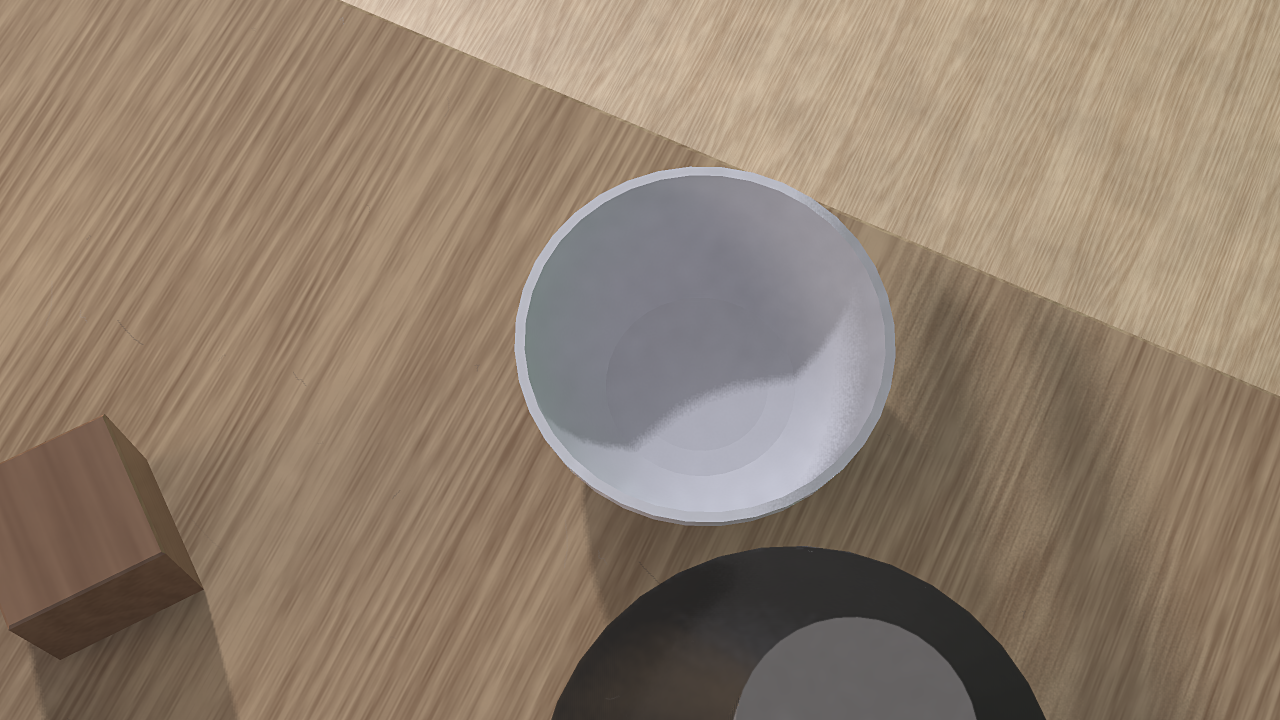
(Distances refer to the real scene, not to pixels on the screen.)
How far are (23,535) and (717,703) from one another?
0.311m

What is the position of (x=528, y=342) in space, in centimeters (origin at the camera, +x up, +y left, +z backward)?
(0.5, 3.3, -51.6)

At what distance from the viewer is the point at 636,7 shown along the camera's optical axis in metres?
1.567

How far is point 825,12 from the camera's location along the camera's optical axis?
61.63 inches

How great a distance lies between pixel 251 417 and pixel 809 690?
0.371 metres

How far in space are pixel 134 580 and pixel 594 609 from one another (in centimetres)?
13.7

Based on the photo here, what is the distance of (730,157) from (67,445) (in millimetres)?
1063

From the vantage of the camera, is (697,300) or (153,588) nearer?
(153,588)

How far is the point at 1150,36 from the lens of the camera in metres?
1.556

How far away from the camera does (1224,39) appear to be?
1.555 m

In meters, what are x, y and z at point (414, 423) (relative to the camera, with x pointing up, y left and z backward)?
(-0.020, 0.072, -0.552)

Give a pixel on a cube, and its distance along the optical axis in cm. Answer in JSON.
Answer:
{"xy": [86, 541], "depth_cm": 49.0}

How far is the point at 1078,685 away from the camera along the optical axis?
1.716 feet

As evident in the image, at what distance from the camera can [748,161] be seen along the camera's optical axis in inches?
59.57

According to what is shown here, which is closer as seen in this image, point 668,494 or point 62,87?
point 668,494

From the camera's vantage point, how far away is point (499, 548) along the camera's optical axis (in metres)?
0.538

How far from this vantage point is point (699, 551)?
0.538m
